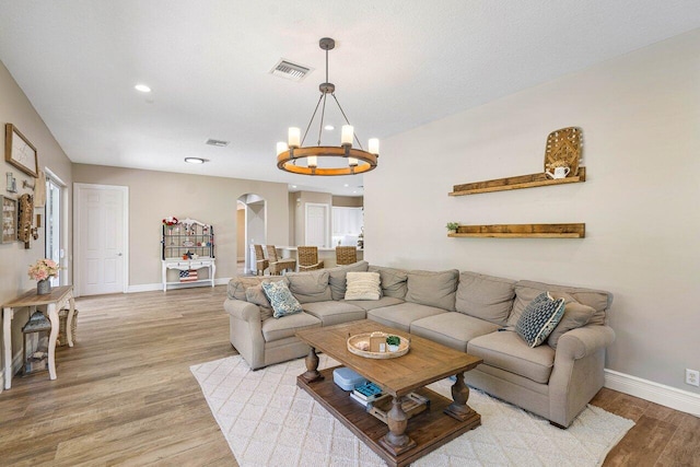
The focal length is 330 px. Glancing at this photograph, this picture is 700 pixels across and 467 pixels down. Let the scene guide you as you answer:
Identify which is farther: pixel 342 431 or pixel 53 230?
pixel 53 230

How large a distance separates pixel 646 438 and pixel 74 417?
13.2ft

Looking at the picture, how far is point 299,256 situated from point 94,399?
4765 millimetres

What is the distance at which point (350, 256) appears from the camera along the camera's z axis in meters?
7.12

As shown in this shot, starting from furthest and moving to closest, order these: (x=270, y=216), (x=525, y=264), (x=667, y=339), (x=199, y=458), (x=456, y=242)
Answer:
(x=270, y=216)
(x=456, y=242)
(x=525, y=264)
(x=667, y=339)
(x=199, y=458)

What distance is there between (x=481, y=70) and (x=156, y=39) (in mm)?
2757

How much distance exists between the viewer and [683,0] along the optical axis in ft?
7.12

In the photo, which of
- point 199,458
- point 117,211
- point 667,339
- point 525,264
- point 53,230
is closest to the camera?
point 199,458

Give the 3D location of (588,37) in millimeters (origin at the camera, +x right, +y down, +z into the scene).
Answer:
(1862, -1525, 2572)

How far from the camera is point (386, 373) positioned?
2037 mm

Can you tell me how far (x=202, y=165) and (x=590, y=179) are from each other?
6737 mm

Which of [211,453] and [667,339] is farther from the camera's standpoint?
[667,339]

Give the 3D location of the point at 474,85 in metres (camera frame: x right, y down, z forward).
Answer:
(1.27, -1.51, 3.38)

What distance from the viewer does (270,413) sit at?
8.07 ft

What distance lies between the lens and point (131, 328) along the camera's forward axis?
461 centimetres

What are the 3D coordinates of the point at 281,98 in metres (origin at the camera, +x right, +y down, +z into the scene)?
(-0.75, -1.48, 3.62)

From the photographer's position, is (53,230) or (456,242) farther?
(53,230)

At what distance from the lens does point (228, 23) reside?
236cm

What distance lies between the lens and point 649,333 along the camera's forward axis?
8.85ft

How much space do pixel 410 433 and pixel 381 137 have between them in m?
4.16

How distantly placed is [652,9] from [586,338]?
7.53ft

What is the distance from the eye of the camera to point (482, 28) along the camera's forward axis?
2.42 metres

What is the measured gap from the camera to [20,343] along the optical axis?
129 inches
